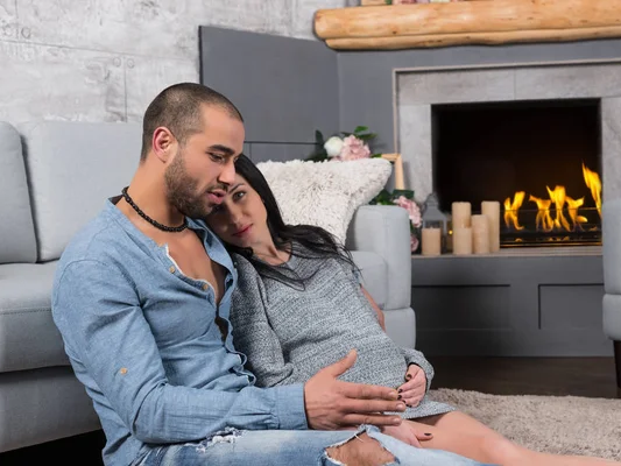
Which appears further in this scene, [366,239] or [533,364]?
[533,364]

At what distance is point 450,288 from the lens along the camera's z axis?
3.88 m

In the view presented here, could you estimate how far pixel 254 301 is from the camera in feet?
5.69

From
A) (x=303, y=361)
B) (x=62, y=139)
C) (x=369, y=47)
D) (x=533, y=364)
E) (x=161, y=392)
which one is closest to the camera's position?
(x=161, y=392)

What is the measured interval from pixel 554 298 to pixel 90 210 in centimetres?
196

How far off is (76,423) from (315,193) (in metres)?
1.07

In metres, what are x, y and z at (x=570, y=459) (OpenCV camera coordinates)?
(0.45, 0.39, 1.61)

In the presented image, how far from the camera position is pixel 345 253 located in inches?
86.3

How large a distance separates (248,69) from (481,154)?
122 centimetres

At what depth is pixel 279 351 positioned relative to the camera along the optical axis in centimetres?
170

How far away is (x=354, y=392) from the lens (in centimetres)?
135

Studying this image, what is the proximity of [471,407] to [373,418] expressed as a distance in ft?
4.89

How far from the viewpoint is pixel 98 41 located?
3484 millimetres

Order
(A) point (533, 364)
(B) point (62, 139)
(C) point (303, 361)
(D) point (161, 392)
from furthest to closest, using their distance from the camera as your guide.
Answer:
(A) point (533, 364), (B) point (62, 139), (C) point (303, 361), (D) point (161, 392)

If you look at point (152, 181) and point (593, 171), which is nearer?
point (152, 181)

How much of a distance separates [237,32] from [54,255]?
5.34 feet

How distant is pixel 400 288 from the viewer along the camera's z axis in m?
2.97

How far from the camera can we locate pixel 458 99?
4.37 meters

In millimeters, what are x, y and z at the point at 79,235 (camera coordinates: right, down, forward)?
(-357, 4, 1458)

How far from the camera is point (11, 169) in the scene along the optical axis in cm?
270

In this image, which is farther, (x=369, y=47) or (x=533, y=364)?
(x=369, y=47)

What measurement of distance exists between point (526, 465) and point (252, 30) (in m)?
2.89

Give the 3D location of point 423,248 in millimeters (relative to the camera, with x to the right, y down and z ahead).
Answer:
(484, 67, 4018)
